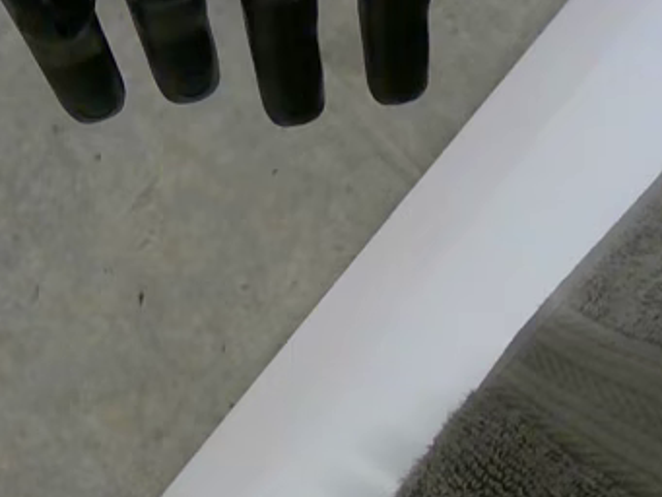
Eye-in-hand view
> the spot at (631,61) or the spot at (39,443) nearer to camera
spot at (631,61)
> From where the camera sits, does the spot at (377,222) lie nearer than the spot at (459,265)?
no
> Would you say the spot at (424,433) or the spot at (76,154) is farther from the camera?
spot at (76,154)
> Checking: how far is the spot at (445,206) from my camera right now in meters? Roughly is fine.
0.50
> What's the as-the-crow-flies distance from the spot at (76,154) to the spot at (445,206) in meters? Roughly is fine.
0.25
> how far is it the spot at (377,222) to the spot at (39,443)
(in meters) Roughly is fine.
0.29
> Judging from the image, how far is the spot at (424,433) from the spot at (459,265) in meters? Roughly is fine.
0.13
